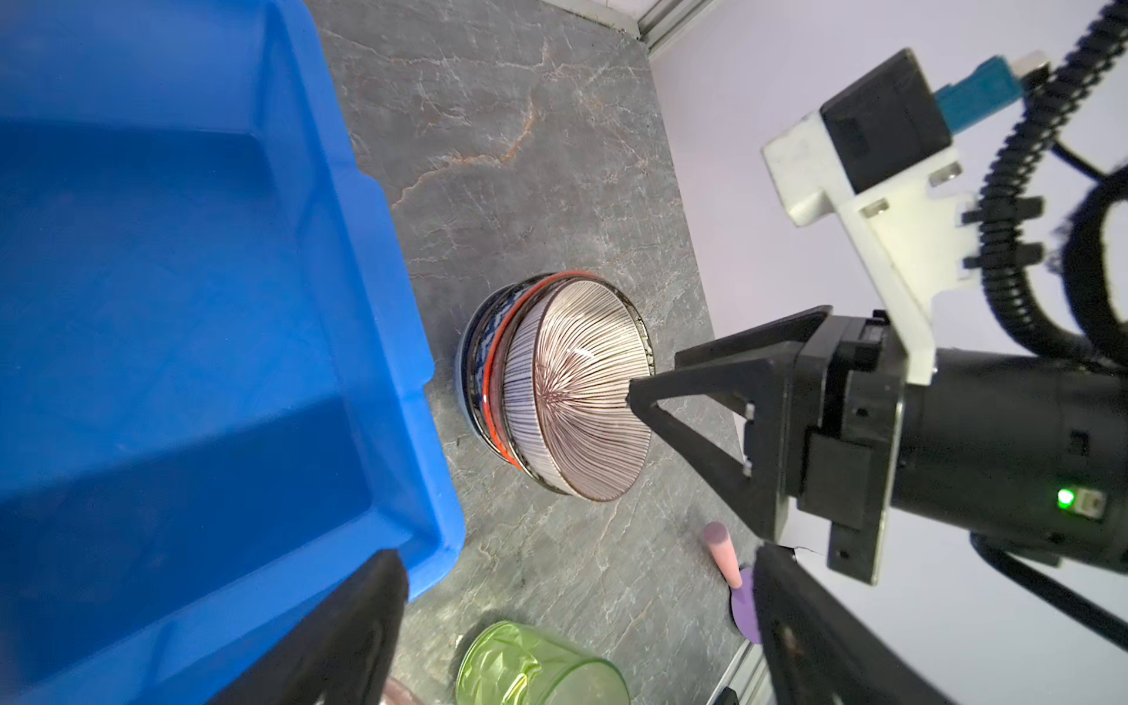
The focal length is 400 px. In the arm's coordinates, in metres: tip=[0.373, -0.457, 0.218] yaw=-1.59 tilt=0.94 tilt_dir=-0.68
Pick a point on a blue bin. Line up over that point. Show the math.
Blue bin: at (221, 451)
Where the gripper would land: (360, 498)
Error right in the image ≈ -0.067 m
Error up in the image ≈ 0.026 m
Image right, in the arm's axes = (cos(yaw), sin(yaw)) = (cos(-1.59), sin(-1.59)) = (-0.019, -1.000)
Image up, in the arm's axes = (-sin(yaw), cos(yaw)) = (1.000, -0.019)
Move = error right × image right + error up × image up = -0.067 × (-0.019, -1.000) + 0.026 × (1.000, -0.019) = (0.027, 0.067) m
Goal = tip + move = (0.373, -0.457) + (0.027, 0.067) = (0.400, -0.390) m
Distance to move = √(0.027² + 0.067²) = 0.072 m
Lined up before the move (within 0.02 m)? 0.072 ≥ 0.02, so no
